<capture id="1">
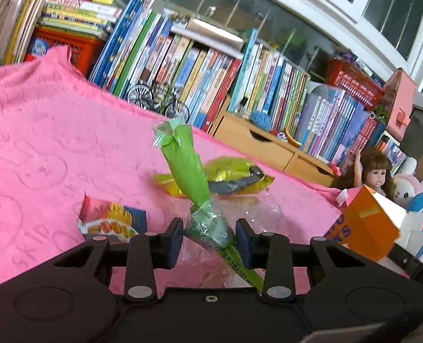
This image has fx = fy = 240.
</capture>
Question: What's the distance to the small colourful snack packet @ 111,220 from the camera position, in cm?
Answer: About 19.9 centimetres.

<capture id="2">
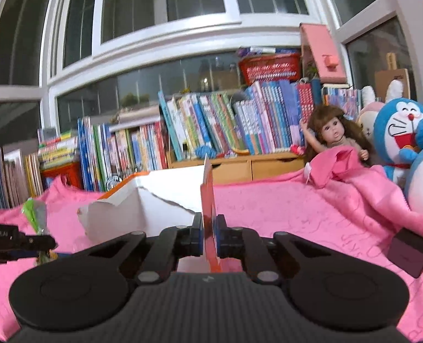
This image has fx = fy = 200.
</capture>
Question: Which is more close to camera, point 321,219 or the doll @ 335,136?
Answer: Point 321,219.

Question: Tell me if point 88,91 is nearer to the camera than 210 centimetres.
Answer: Yes.

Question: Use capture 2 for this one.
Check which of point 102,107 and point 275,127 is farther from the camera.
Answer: Point 102,107.

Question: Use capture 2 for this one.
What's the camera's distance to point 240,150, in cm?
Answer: About 63.1 centimetres.

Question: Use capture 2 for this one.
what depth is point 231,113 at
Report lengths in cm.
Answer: About 65.4 centimetres.

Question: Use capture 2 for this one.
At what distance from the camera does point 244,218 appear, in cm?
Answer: About 40.5 centimetres.

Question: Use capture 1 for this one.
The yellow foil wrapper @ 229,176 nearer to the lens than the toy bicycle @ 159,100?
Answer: Yes.

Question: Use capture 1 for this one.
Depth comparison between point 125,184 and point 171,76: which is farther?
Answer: Point 171,76.

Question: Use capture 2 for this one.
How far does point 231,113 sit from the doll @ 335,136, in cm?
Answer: About 33.7 centimetres.

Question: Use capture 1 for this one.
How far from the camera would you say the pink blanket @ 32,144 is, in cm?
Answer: About 25.6 centimetres.

